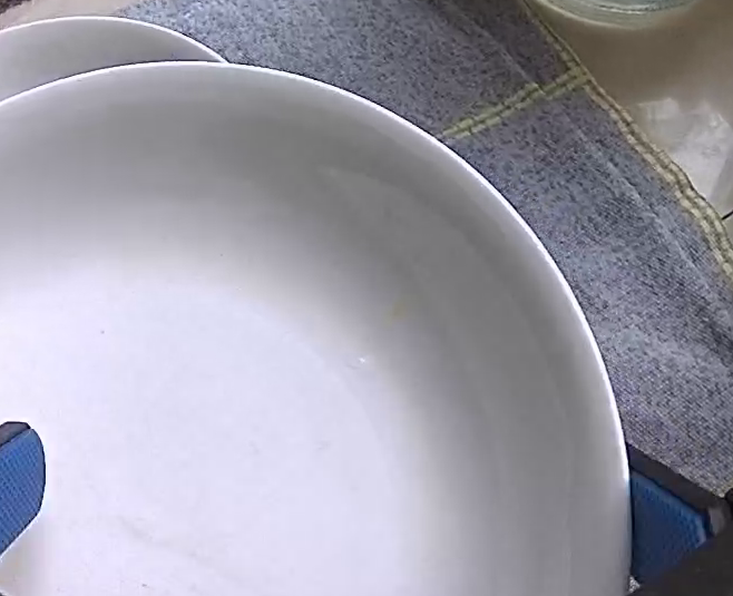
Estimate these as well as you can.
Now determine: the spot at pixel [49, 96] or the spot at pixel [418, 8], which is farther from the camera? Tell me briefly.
Looks like the spot at pixel [418, 8].
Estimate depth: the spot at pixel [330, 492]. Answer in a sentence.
The spot at pixel [330, 492] sits about 14.2 centimetres away.
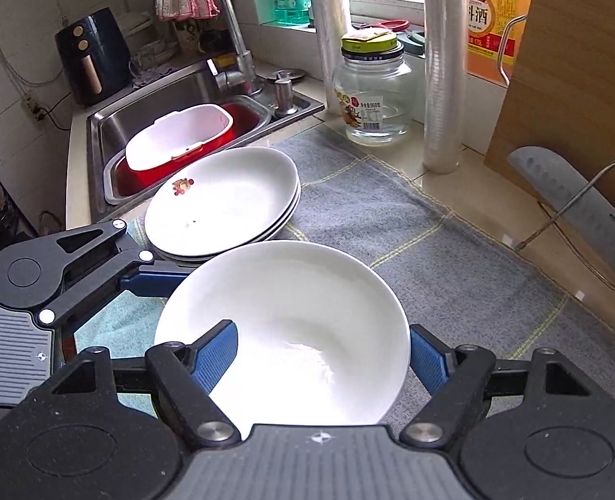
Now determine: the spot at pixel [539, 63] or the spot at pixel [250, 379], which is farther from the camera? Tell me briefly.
Looks like the spot at pixel [539, 63].
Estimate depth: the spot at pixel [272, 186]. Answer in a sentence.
The spot at pixel [272, 186] sits about 40.7 centimetres away.
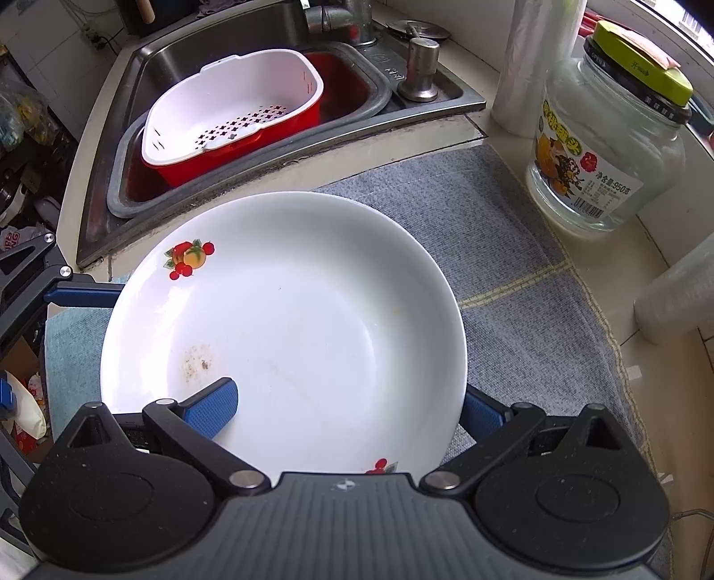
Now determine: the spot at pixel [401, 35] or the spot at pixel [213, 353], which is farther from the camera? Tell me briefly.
Looks like the spot at pixel [401, 35].
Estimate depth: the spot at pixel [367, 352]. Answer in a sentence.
The spot at pixel [367, 352] sits about 14.6 centimetres away.
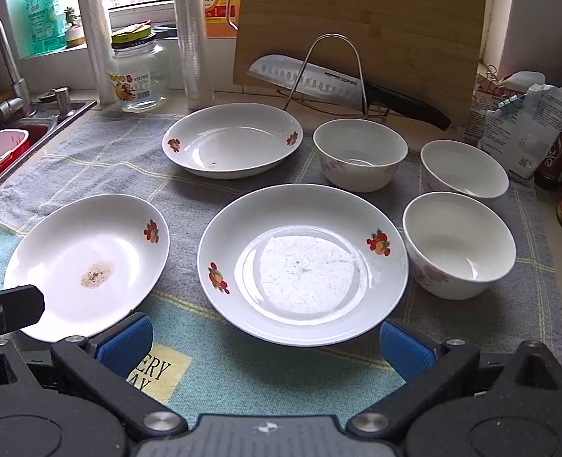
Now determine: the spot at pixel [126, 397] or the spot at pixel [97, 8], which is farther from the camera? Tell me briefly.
Looks like the spot at pixel [97, 8].
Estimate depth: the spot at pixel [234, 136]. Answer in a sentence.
The spot at pixel [234, 136] sits about 48.7 centimetres away.
